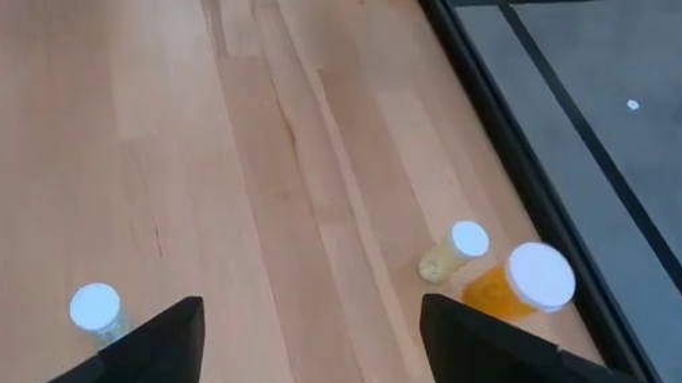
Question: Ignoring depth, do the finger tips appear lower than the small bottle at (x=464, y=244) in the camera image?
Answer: yes

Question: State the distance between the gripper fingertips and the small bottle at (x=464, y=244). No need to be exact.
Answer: 0.22 m

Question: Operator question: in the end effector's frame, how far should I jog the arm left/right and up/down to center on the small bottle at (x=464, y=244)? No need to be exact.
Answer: right 0.11 m, then down 0.05 m

